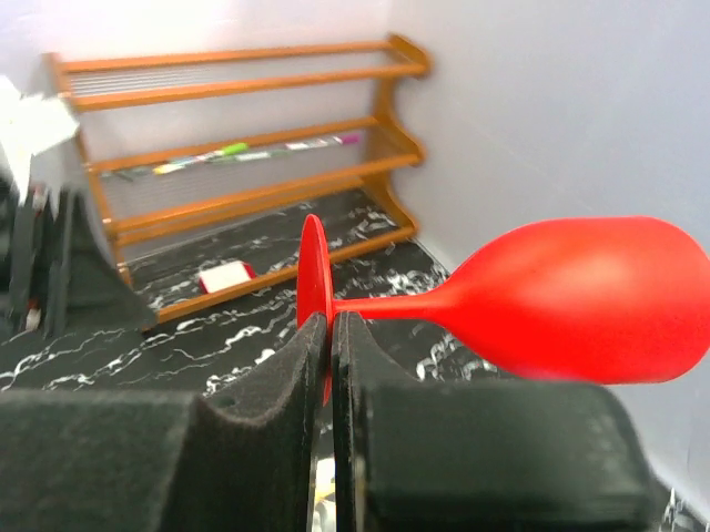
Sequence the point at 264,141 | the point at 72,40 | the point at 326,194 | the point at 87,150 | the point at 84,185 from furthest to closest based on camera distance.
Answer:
the point at 326,194 > the point at 264,141 > the point at 84,185 > the point at 87,150 > the point at 72,40

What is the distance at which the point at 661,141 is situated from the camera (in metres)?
0.465

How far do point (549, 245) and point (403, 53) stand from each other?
59.6cm

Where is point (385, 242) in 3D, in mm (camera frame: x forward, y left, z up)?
(781, -53, 50)

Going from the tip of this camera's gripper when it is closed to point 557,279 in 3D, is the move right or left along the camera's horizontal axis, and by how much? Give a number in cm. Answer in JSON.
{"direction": "right", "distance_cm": 8.6}

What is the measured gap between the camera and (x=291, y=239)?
759 millimetres

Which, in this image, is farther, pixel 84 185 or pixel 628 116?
pixel 84 185

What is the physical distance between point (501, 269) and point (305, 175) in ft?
2.008

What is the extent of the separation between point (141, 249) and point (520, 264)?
0.655m

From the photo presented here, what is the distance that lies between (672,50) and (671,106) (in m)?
0.054

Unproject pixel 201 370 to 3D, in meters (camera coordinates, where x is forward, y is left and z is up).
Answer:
(0.580, 0.206, -0.134)

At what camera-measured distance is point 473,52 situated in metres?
0.605

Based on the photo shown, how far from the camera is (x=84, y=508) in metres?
0.028

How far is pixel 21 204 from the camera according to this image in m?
0.269

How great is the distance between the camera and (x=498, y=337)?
0.176 metres

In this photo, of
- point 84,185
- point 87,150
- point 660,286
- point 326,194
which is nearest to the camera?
point 660,286

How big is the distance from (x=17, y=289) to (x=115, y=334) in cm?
35.4

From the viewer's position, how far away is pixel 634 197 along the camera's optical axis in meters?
0.508

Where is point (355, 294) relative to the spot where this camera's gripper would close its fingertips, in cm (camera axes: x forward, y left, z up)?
(55.6, -0.8, -2.2)

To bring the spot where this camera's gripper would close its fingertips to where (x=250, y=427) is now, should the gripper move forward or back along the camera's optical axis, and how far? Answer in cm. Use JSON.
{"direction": "back", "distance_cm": 10.3}

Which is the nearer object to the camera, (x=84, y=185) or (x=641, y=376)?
(x=641, y=376)

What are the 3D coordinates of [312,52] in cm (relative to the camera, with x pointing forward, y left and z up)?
(62.8, 6.3, 31.5)

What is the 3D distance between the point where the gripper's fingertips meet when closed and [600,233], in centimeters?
11.8

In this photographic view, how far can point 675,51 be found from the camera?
0.430 m

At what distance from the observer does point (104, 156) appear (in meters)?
0.583

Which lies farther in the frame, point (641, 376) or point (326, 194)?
point (326, 194)

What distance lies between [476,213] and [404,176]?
168 mm
